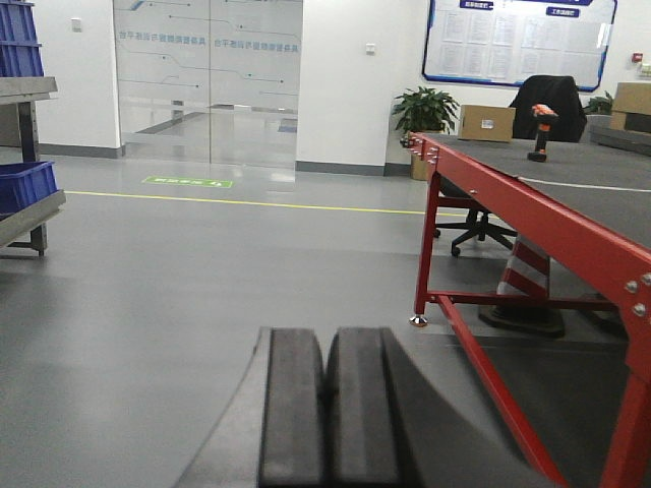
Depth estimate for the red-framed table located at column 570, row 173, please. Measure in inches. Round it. around 62 inches
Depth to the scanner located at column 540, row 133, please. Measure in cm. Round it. around 177 centimetres
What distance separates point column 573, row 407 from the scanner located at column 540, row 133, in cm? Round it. around 94 centimetres
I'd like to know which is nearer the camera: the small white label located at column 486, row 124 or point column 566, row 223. point column 566, row 223
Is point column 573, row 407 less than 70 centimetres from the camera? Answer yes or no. no
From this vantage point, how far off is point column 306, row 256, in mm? around 2898 millimetres
